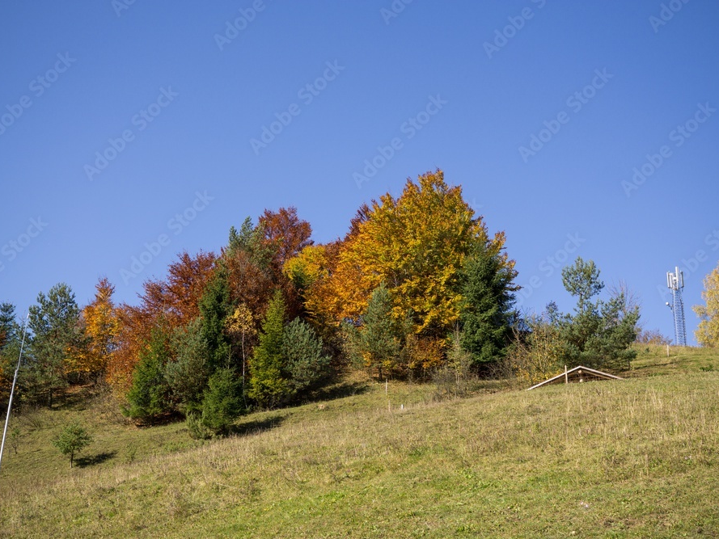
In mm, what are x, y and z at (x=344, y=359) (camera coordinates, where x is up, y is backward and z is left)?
(-7818, -54170, 1343)

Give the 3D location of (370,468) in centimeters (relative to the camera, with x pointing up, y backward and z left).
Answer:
(-712, -2228, -37)

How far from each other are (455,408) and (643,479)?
14532mm

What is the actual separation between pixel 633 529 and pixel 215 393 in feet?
91.8

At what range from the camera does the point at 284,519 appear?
18760 millimetres

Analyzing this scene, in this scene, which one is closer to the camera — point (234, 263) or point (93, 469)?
point (93, 469)

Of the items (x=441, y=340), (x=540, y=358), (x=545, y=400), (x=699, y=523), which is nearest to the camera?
(x=699, y=523)

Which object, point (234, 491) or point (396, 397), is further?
point (396, 397)

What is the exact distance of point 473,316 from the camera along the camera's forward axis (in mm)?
47548

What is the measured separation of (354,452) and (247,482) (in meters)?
4.30

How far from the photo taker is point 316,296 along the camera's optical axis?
182 ft

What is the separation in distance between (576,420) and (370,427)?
941cm

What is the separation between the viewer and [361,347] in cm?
4686

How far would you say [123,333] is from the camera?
5254 cm

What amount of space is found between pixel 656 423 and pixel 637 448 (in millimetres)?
2727

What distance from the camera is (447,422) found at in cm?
2739

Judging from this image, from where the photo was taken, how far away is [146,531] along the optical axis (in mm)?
19600

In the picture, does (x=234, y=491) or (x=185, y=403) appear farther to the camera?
(x=185, y=403)

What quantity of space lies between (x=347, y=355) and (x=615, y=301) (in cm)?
2144

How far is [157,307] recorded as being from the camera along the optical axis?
54315 mm

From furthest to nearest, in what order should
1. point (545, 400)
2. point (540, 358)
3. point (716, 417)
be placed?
point (540, 358) > point (545, 400) > point (716, 417)

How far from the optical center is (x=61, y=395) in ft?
182

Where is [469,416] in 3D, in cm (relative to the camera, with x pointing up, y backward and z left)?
(-658, -2795, -491)
